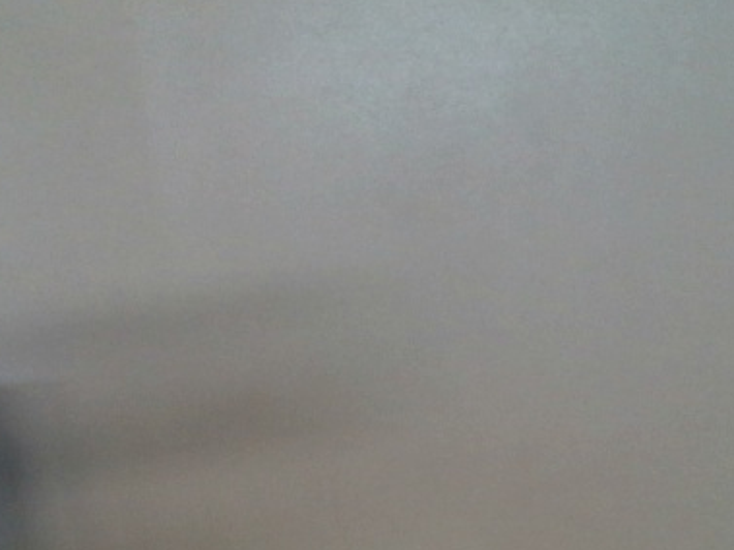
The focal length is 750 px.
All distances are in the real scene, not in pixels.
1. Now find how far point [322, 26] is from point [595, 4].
approximately 22.5 centimetres
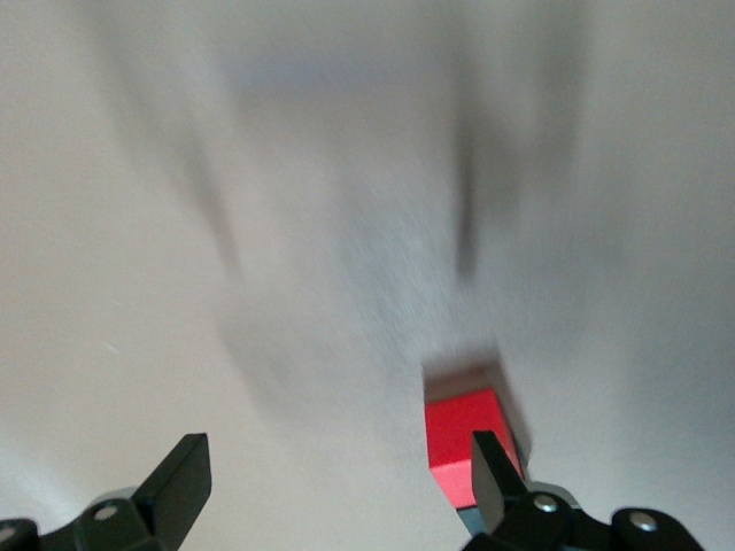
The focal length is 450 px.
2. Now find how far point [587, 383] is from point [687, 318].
approximately 5.2 centimetres
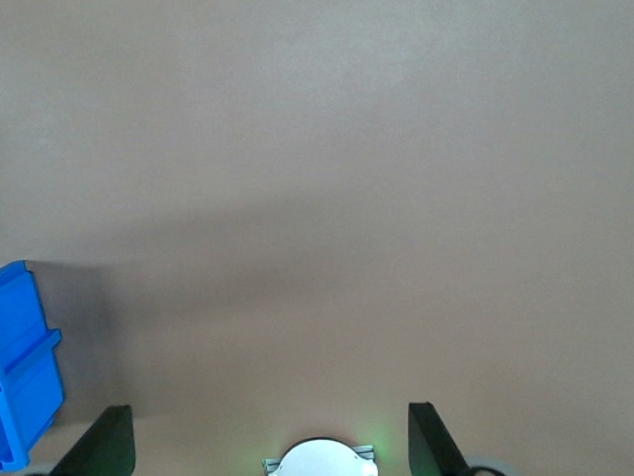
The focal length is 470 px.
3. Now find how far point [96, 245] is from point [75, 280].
approximately 6.8 centimetres
